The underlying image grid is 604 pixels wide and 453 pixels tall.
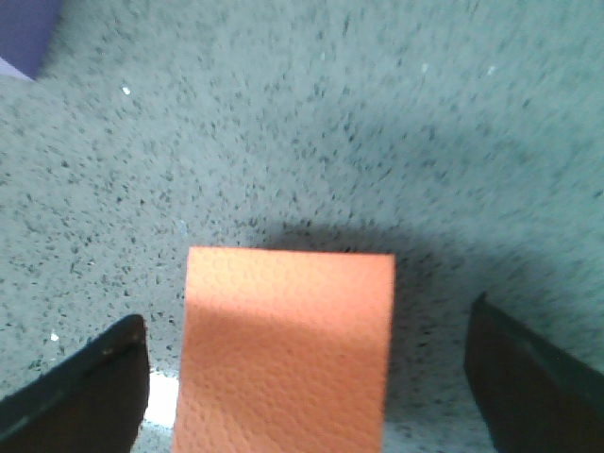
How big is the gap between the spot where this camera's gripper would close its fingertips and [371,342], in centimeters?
1.9

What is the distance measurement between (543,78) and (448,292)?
99mm

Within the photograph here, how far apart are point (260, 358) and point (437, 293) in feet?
0.291

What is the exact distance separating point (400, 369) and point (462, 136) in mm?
99

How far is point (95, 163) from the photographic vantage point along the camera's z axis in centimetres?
21.0

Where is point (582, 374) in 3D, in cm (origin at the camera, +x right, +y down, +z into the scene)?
(4.9, 2.7, 8.0)

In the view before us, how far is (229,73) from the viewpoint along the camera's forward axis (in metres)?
0.211

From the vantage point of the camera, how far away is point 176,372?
0.628ft

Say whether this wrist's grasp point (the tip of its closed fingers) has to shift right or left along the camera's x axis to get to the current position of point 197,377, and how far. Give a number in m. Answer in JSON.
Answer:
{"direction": "left", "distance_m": 0.031}

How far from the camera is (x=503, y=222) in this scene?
189 mm

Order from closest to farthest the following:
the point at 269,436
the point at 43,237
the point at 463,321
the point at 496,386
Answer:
the point at 496,386
the point at 269,436
the point at 463,321
the point at 43,237

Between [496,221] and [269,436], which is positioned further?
[496,221]

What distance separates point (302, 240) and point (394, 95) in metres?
0.074

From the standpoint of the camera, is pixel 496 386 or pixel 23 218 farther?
pixel 23 218

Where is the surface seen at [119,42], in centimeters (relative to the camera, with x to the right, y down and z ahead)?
(-8.4, -8.0, 21.8)

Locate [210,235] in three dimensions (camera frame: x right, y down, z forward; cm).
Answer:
(-3.8, 0.9, 20.0)

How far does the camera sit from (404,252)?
0.627 feet

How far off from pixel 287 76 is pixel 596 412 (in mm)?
174

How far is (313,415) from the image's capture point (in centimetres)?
12.5

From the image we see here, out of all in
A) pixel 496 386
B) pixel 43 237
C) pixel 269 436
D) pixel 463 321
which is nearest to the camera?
pixel 496 386

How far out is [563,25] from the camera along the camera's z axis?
20.0 cm

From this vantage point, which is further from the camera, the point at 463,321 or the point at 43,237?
the point at 43,237

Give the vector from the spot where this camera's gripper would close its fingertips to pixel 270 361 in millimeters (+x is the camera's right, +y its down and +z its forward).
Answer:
(-11, 8, 12)

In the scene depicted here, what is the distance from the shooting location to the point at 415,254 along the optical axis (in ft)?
0.625

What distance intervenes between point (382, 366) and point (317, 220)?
84 millimetres

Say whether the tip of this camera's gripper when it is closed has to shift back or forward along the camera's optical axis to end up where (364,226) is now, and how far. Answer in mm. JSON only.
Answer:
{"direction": "forward", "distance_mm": 78}

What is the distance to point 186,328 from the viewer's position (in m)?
0.132
